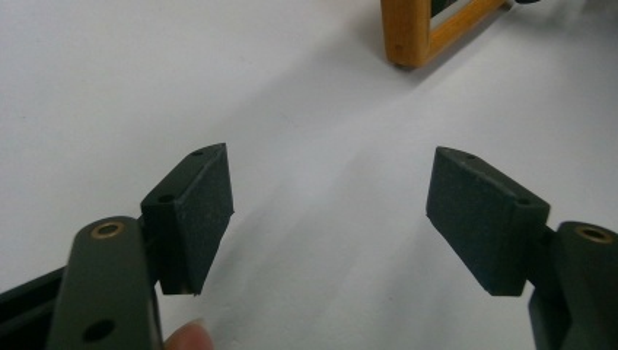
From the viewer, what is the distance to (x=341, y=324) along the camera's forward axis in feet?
0.364

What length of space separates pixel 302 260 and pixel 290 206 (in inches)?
0.90

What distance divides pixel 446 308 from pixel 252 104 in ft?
0.401

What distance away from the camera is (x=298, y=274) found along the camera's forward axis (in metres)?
0.118

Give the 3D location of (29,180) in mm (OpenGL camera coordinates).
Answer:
(-115, -2, -129)

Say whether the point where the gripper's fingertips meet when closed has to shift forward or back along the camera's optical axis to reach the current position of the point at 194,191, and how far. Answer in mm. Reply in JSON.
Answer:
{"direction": "back", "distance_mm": 32}

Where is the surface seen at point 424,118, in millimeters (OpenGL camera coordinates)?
(58, 28, -159)

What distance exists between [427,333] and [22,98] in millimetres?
203

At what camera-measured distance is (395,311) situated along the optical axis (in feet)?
0.374

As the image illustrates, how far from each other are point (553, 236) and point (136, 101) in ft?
0.552

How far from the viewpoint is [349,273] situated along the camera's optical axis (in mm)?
120

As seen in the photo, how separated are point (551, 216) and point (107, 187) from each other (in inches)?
7.46

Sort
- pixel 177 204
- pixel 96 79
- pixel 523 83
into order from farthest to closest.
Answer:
1. pixel 523 83
2. pixel 96 79
3. pixel 177 204

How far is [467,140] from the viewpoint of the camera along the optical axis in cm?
15.5

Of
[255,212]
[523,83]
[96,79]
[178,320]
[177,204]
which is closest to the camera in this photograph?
[177,204]

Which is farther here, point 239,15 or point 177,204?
point 239,15

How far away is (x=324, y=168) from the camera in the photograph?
14.1 centimetres

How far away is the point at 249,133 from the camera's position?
148 millimetres

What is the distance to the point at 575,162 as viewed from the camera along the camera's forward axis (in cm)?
15.3

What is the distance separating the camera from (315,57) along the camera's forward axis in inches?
6.93

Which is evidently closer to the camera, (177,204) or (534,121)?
(177,204)

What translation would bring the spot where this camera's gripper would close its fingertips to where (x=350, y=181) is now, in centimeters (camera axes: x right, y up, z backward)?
(1.3, -0.7, -3.1)

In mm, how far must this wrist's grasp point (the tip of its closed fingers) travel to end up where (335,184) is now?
32

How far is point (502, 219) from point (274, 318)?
0.258 feet

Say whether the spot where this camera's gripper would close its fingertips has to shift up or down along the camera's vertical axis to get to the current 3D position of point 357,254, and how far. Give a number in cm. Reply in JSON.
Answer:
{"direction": "down", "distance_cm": 3.6}

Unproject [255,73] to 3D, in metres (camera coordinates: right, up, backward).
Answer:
(-0.028, 0.054, -0.167)

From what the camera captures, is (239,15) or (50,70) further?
(239,15)
